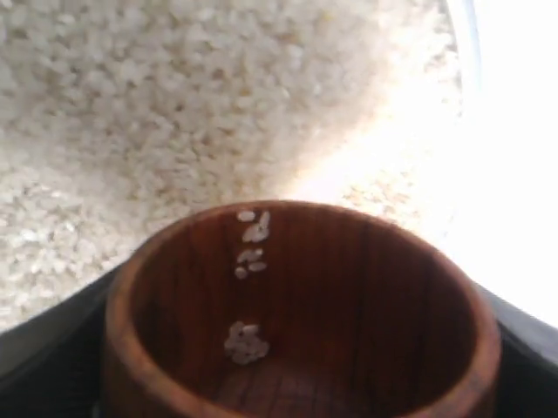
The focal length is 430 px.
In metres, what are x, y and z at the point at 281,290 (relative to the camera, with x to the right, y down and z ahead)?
(0.001, 0.028, 0.124)

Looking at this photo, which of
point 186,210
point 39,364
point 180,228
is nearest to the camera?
point 39,364

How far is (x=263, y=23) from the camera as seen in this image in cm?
12.0

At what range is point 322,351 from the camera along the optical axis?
0.124 m

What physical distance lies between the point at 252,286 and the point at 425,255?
4.8 centimetres

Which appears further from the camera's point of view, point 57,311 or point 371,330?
point 371,330

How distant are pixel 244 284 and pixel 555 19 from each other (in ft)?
0.578

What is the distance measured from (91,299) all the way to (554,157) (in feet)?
0.778

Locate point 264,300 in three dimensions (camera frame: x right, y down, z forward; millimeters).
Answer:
(-4, 31, 124)

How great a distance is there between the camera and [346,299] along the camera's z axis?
0.391ft

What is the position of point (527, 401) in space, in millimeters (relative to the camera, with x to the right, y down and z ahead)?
(42, 36, 74)

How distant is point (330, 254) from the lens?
11.9 centimetres

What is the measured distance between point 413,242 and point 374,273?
1.4 cm

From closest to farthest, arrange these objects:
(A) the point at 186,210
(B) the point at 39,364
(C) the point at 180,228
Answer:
(B) the point at 39,364
(C) the point at 180,228
(A) the point at 186,210

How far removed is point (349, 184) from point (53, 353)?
0.113 metres

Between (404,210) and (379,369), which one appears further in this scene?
(404,210)

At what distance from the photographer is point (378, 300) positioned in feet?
0.372

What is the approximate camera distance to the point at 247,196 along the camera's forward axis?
0.501 ft

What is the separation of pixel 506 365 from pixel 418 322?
28 mm

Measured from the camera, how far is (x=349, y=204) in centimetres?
16.3

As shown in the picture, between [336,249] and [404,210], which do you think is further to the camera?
[404,210]

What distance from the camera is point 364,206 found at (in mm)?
164

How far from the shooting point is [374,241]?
113mm
